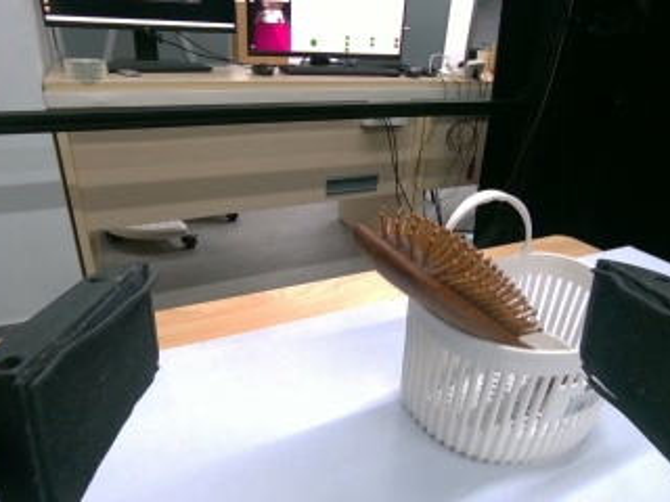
Assess if pixel (137, 65) is at a larger distance from the camera than the basket at (490, 398). Return a boolean.

true

pixel (631, 155) further from lens than pixel (197, 346)
Return a boolean.

true

Which object lies further away from the lens, pixel (562, 164) or the hairbrush at (449, 275)?

pixel (562, 164)

I'd like the distance from the camera to pixel (331, 241).

2.08 metres

What depth does the camera see pixel (74, 193) at?

1.24 metres

Camera distance of pixel (534, 88)?

1.39 metres

Using depth, how far is the basket at (490, 398) from the hairbrush at (449, 275)?

0.09 metres

